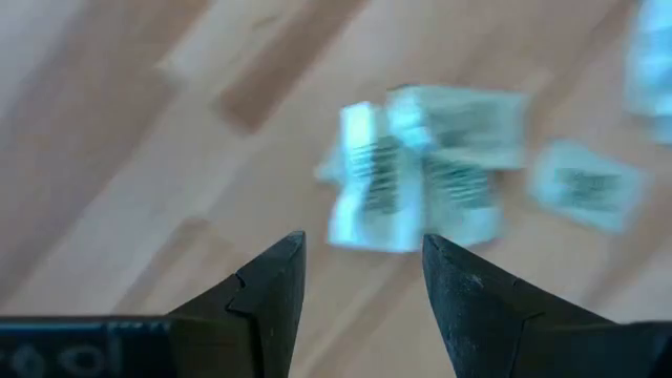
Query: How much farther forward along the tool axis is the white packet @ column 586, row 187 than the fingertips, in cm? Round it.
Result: 7 centimetres
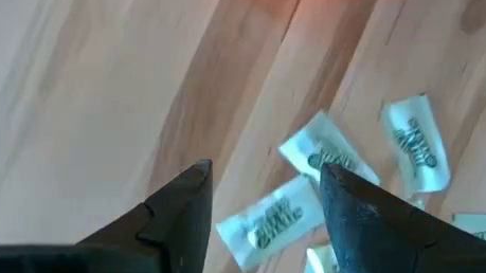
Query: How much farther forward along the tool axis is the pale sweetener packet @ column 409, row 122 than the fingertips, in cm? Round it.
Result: 11 centimetres
